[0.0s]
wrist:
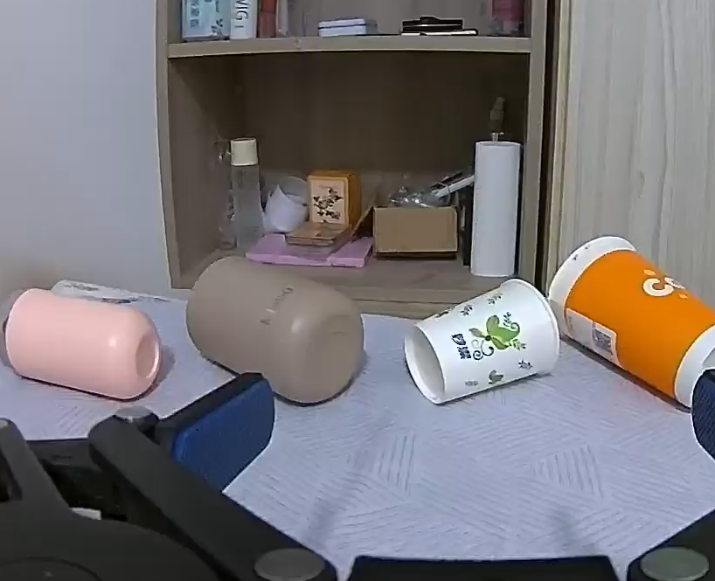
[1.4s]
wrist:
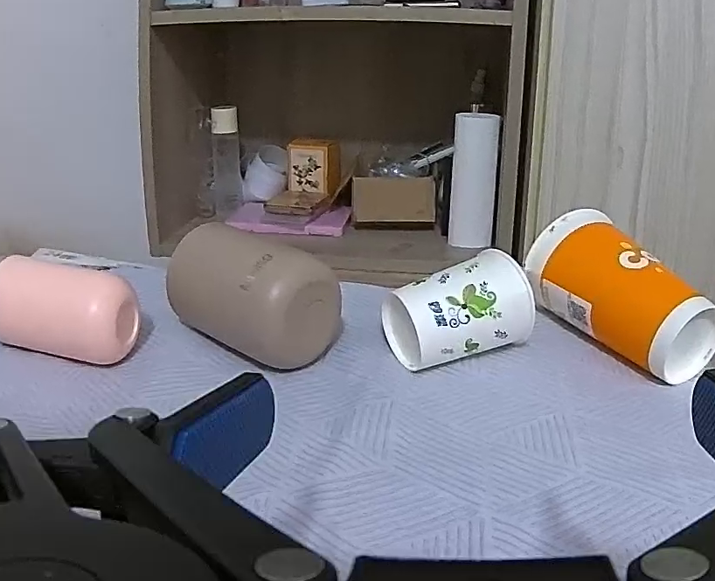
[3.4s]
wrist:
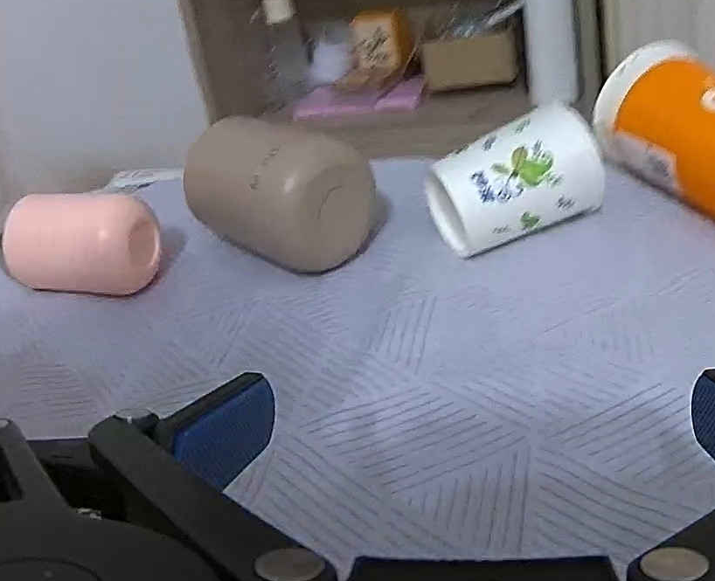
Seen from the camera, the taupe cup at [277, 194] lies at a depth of 325 mm.
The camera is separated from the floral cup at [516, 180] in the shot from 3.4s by 314 mm.
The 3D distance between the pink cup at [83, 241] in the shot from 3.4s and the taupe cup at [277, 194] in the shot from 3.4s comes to 132 mm.
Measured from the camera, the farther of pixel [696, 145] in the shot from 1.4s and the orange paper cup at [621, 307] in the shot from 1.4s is pixel [696, 145] in the shot from 1.4s.
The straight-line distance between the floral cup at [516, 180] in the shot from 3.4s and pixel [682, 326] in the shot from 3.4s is 109 mm.
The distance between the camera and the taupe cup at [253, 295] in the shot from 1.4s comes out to 385 mm.
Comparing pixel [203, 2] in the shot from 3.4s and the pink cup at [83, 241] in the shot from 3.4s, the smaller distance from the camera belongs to the pink cup at [83, 241] in the shot from 3.4s.
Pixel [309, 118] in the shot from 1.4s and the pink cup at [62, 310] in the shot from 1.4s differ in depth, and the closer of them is the pink cup at [62, 310] in the shot from 1.4s.
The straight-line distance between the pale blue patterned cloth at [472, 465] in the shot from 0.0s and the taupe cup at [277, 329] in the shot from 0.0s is 135 mm.
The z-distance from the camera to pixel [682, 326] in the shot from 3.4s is 263 mm.
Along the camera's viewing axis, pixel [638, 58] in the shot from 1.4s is 617 mm out.
